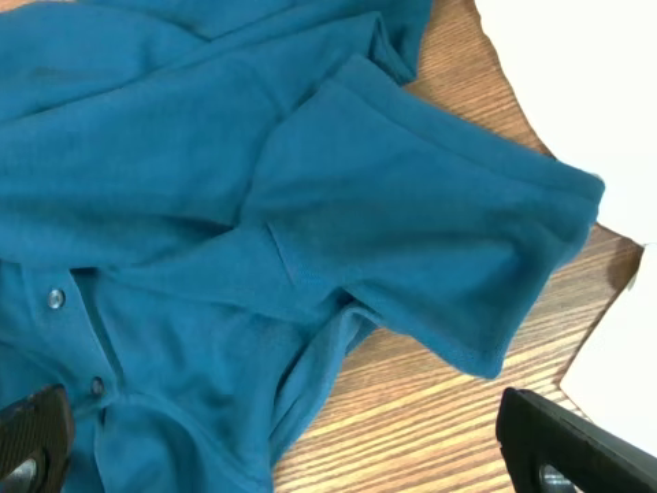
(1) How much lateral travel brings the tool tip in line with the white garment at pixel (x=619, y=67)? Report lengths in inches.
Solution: 7.3 inches to the right.
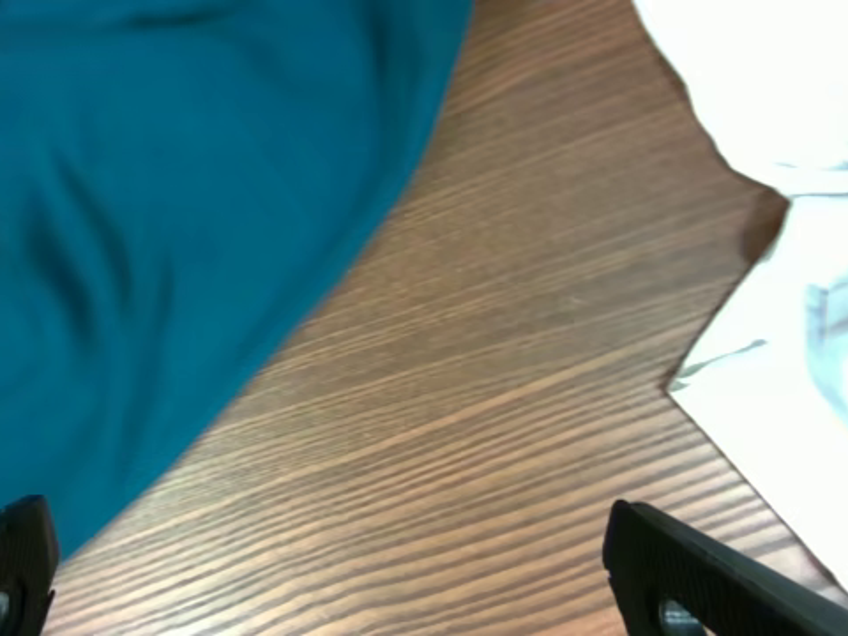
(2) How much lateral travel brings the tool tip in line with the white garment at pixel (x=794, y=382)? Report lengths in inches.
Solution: 7.4 inches to the right.
